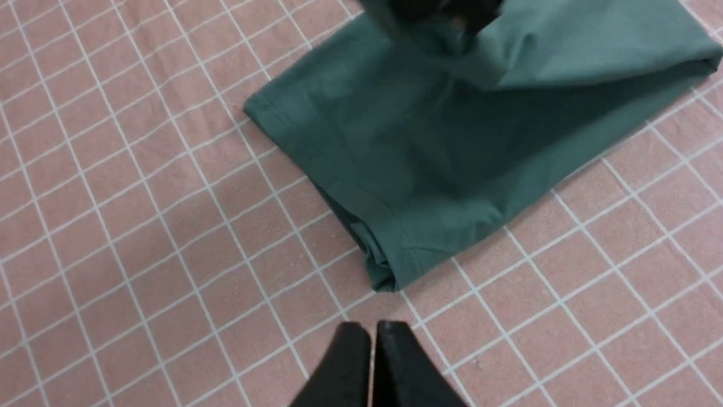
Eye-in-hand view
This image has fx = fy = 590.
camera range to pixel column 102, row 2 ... 60.6 cm
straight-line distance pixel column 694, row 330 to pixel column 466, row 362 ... 16.5 cm
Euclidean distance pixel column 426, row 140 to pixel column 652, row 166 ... 18.0 cm
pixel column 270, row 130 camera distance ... 52.1 cm
